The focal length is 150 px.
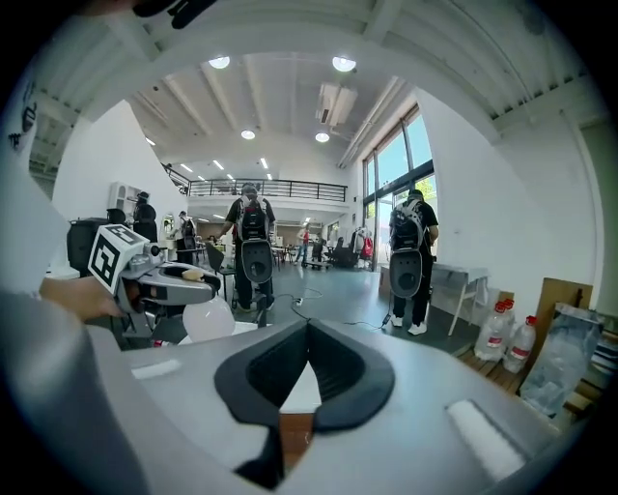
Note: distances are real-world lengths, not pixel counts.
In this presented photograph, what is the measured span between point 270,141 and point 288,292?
626.8 centimetres

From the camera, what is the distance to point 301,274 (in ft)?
12.483

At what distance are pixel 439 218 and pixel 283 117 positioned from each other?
6.172 metres

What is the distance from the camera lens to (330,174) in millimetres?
5946

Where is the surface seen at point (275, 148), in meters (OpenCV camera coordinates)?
(-1.490, -4.307, 5.606)

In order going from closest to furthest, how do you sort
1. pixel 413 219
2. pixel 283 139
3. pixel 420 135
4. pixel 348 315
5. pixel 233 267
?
pixel 413 219, pixel 348 315, pixel 233 267, pixel 420 135, pixel 283 139

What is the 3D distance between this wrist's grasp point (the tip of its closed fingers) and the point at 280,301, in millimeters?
2125

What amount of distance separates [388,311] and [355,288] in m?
1.039

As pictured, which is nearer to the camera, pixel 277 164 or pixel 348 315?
pixel 348 315

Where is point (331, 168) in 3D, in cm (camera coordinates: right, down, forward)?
(96.2, -342.2, 591.9)

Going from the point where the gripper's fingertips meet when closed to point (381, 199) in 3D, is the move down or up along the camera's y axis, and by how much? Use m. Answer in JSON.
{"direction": "up", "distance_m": 1.583}

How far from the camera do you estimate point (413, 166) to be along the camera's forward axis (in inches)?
110.89

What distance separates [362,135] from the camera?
13.410ft

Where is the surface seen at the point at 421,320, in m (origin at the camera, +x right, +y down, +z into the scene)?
(1.231, 0.812, 1.277)

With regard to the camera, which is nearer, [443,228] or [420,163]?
[443,228]

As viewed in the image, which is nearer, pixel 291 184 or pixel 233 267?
pixel 233 267

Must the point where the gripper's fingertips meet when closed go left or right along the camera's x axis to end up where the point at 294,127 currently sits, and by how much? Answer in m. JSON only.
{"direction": "left", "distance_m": 0.586}

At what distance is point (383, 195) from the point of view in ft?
13.427

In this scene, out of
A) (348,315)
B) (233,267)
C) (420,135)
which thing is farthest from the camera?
(420,135)

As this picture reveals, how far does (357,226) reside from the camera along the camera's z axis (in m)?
5.328

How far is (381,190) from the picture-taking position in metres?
4.120

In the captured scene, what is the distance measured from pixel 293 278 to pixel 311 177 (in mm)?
4595

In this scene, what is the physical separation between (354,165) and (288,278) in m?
5.094

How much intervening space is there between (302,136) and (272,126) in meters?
1.342

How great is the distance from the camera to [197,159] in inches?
218.36

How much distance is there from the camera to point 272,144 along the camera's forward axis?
5.503 metres

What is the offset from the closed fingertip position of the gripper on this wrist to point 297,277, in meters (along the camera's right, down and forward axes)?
(-0.271, 0.679, 3.267)
